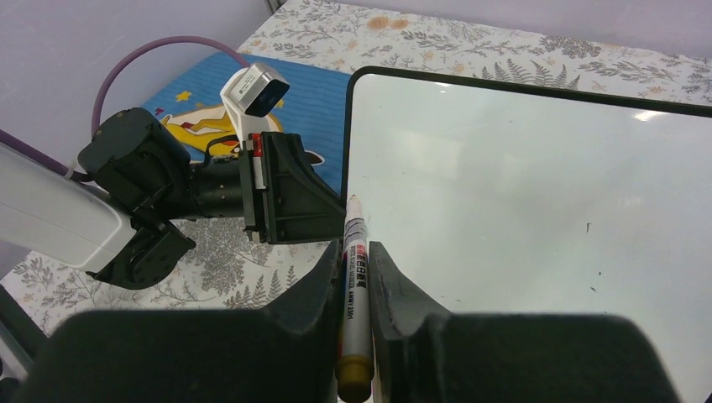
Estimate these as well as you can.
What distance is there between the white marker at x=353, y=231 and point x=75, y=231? 23.9 cm
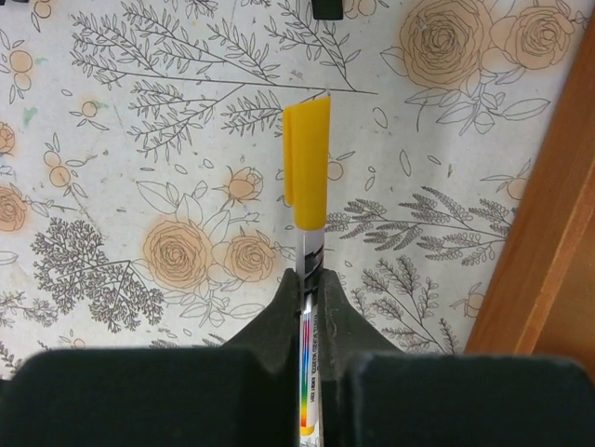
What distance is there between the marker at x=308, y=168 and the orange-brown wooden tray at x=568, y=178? 10.3 cm
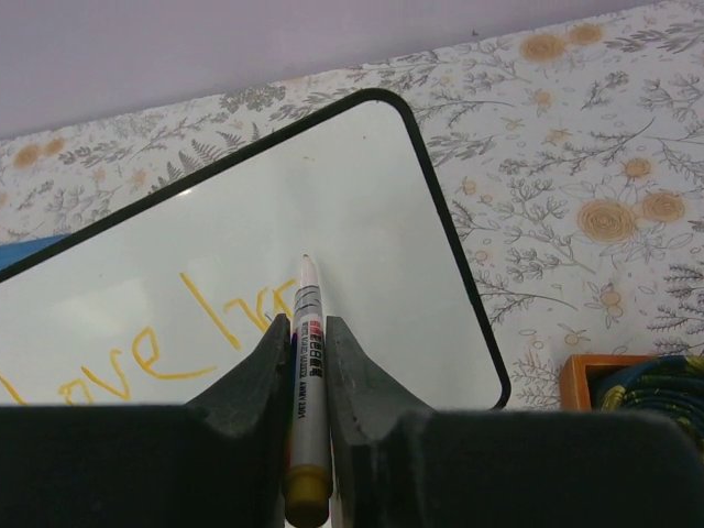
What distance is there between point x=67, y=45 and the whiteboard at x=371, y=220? 45.8 cm
